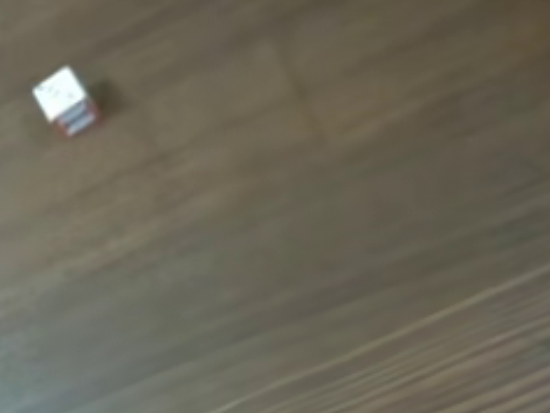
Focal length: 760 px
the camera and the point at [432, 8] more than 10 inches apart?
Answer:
Yes
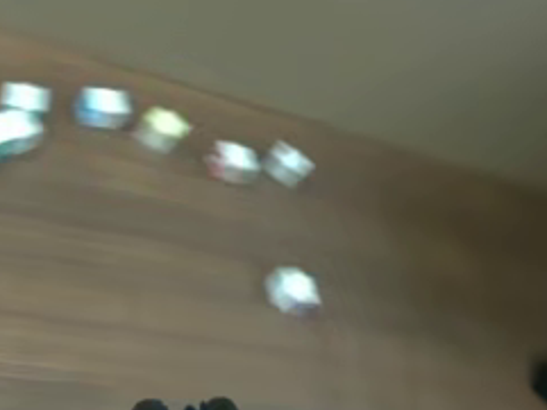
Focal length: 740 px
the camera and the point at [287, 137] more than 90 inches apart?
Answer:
No
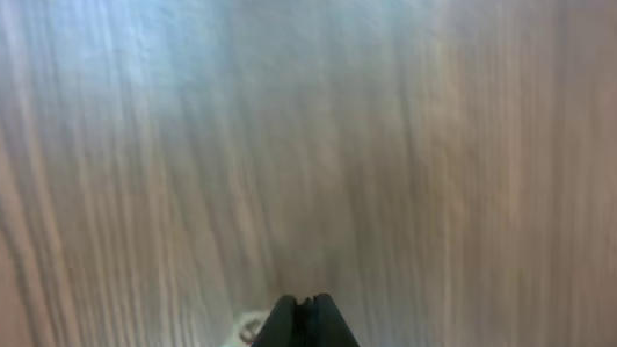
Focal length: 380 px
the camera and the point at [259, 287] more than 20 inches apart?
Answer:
No
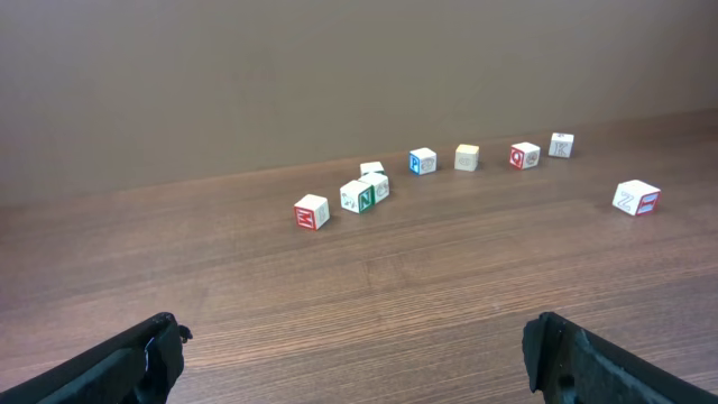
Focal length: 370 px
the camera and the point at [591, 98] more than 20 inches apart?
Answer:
Yes
